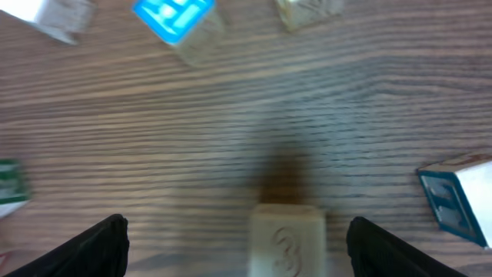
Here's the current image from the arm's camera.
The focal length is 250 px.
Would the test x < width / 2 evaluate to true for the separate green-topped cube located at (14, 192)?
yes
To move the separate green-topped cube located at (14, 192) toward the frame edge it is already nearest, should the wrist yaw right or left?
right
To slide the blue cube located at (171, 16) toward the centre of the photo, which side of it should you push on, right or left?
left
